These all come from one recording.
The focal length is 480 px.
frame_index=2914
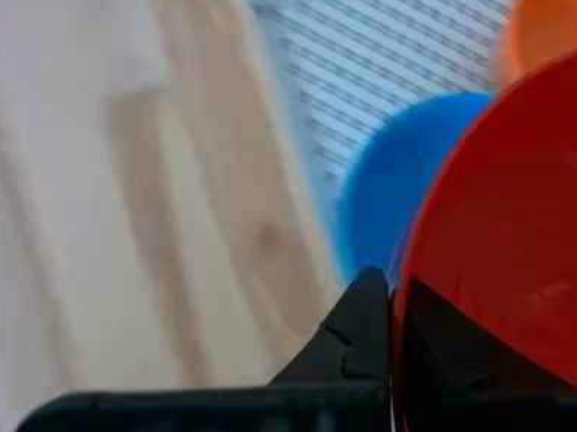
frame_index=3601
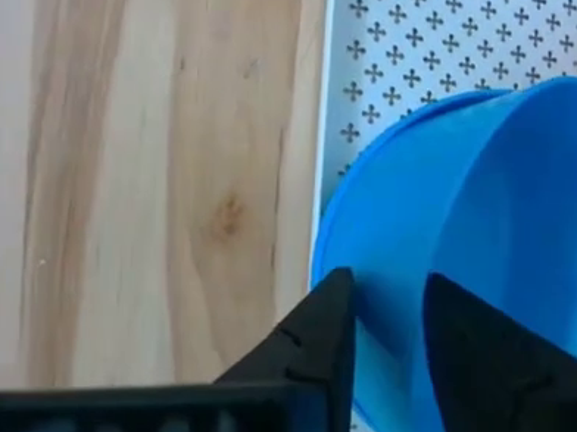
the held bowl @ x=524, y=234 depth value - 156mm.
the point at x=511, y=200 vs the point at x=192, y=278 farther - The point at x=192, y=278.
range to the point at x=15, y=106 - 169mm.
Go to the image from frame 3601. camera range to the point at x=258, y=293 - 189mm.
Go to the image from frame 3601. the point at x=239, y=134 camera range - 181mm.
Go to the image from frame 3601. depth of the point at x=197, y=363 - 189mm.
